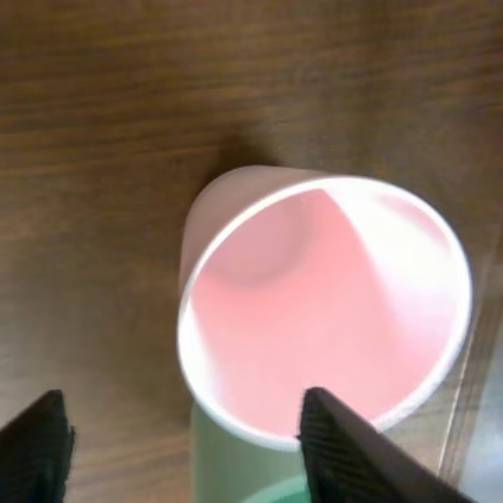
Operator: Would the claim 'the pink cup located at [329, 302] sits to the left of the teal cup located at [252, 468] from the camera's view' be a mistake?
Robot: Yes.
Operator: If the pink cup located at [329, 302] slides left in the image, does the sideways gap between it and the teal cup located at [252, 468] get smaller?
Robot: Yes.
Operator: If the picture were flipped upside down, would the pink cup located at [329, 302] be below the teal cup located at [252, 468]?
Robot: Yes.
